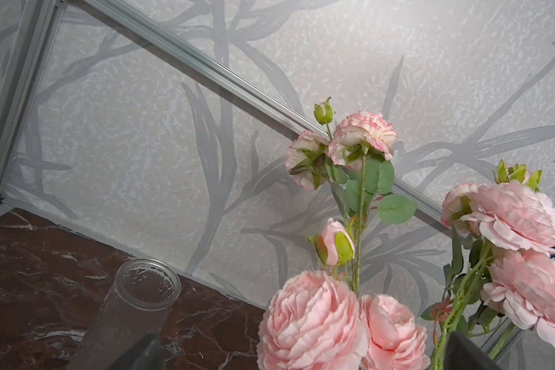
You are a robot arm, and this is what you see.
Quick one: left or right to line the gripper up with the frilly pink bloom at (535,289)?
right

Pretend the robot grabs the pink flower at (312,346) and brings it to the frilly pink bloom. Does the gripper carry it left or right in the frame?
right

